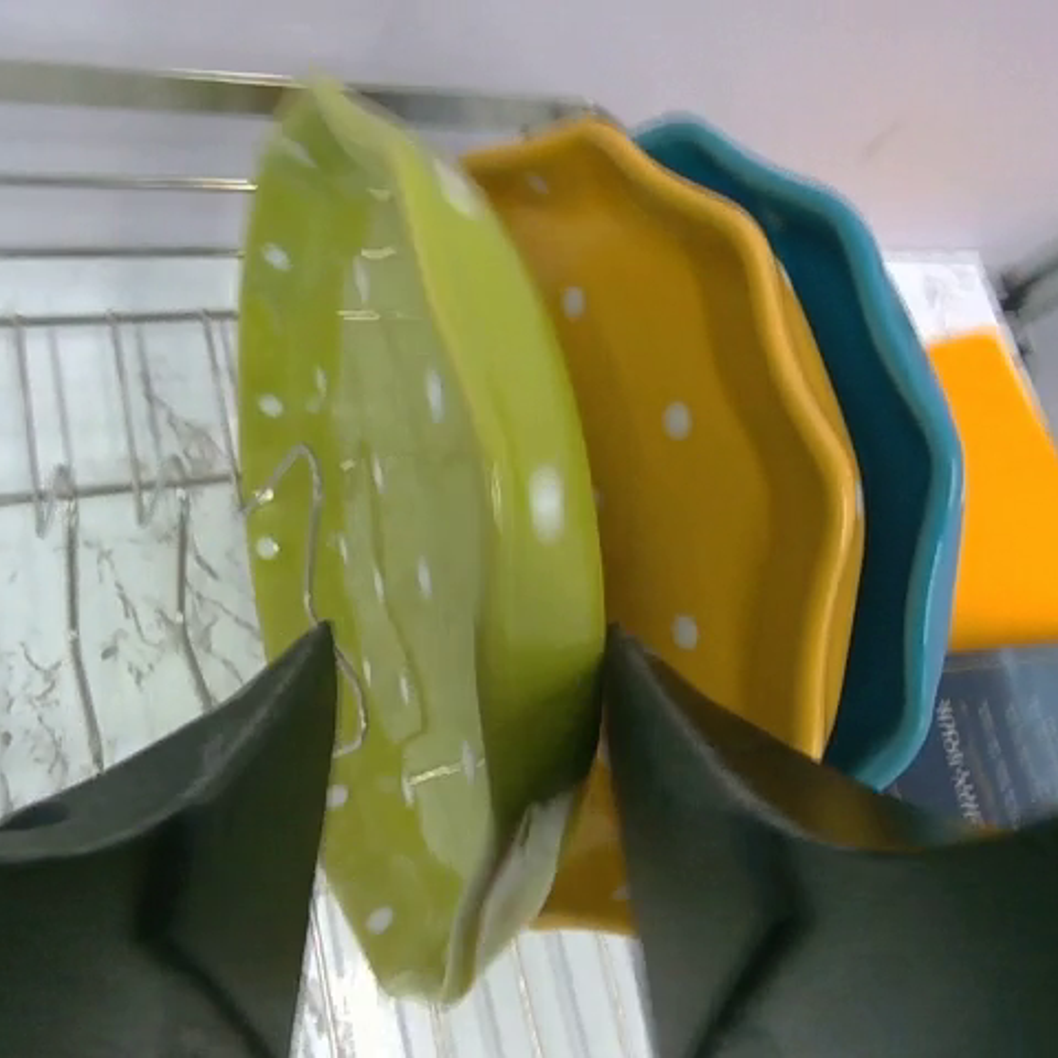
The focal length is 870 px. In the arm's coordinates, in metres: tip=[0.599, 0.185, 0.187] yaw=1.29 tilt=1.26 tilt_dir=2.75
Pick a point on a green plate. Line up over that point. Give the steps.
Green plate: pixel (437, 827)
Spot straight below the gripper: (469, 651)
Gap right in the picture ≈ 0.009 m (measured parallel to the ground, though from here the point appears left of the landing spot)
Gap up in the picture ≈ -0.027 m
Picture right, in the arm's axes = (cos(yaw), sin(yaw)) = (cos(1.29), sin(1.29)) = (0.277, 0.961)
Picture up, in the arm's axes = (-sin(yaw), cos(yaw)) = (-0.961, 0.277)
Move = gap right · picture right + gap up · picture up = 0.009 · (0.277, 0.961) + (-0.027) · (-0.961, 0.277) = (0.028, 0.001) m
Target = tip + move = (0.599, 0.185) + (0.028, 0.001) = (0.627, 0.186) m
Length of the move = √(0.028² + 0.001²) = 0.028 m
Lined up to begin with (within 0.02 m)? 0.028 ≥ 0.02, so no
